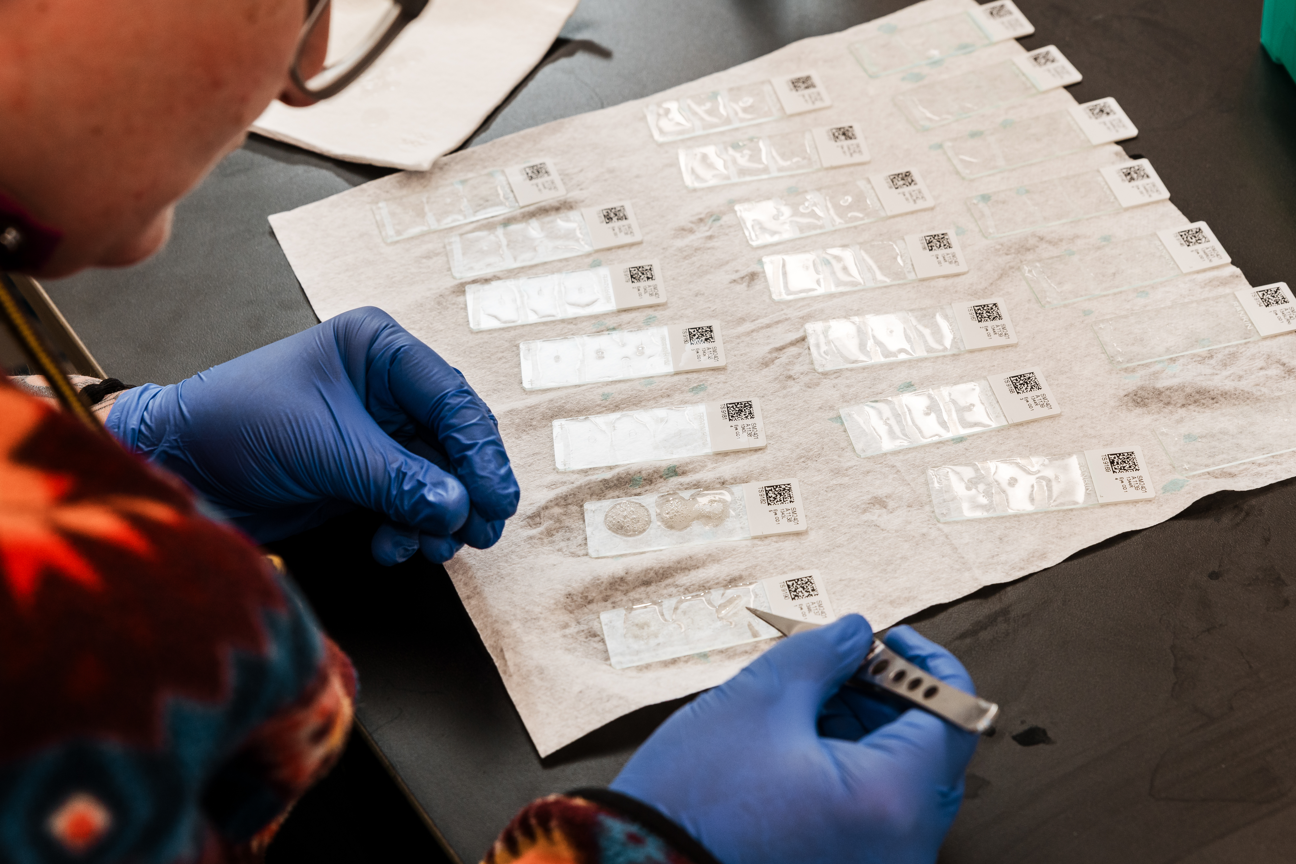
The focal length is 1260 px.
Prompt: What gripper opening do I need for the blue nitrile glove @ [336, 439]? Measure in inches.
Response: 3.1

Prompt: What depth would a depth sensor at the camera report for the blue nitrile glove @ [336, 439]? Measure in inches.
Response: 17.7

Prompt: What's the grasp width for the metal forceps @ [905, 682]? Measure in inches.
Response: 0.4

